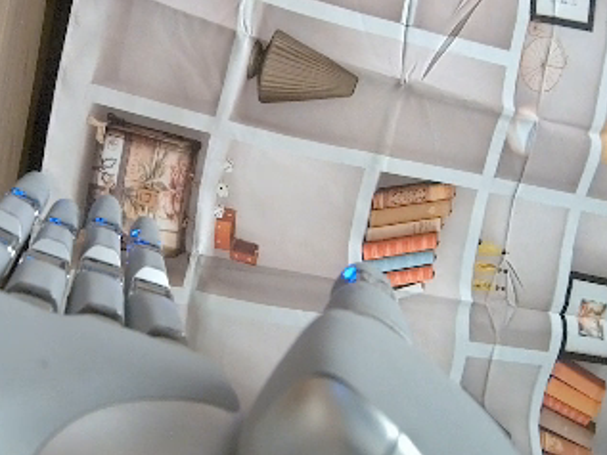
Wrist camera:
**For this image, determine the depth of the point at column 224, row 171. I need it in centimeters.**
49.3 centimetres

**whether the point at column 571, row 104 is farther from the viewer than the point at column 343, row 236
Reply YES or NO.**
YES

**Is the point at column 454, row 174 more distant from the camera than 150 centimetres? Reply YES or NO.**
NO

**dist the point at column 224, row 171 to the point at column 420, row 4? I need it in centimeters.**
30.3 centimetres

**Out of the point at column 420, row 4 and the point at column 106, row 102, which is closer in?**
The point at column 106, row 102

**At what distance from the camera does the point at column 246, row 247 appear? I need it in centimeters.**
50.5 centimetres

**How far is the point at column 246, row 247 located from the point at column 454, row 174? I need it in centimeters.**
28.6 centimetres

